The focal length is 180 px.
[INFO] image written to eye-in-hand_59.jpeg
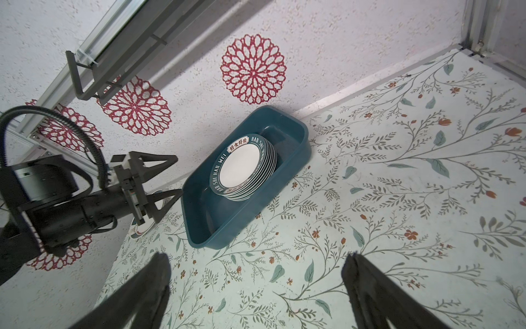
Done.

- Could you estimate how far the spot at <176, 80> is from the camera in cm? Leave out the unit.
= 50.0
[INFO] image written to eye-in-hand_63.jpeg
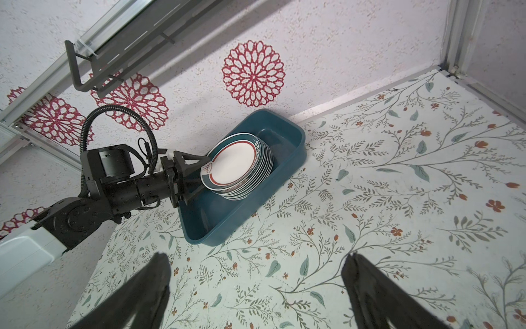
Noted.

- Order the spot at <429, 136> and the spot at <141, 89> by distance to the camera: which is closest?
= spot at <429, 136>
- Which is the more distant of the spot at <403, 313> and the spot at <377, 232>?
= spot at <377, 232>
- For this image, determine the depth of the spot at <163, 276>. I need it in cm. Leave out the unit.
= 9.0
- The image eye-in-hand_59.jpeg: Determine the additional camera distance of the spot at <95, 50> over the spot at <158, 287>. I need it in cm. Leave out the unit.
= 33.1
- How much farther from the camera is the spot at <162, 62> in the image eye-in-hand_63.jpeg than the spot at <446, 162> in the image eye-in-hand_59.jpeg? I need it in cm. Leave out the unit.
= 18.9
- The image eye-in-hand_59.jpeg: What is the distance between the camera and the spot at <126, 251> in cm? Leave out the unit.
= 65.2
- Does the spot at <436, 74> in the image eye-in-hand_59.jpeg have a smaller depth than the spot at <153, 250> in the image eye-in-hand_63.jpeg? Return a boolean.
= true
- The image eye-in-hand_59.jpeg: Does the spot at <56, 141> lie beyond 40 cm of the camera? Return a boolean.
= true
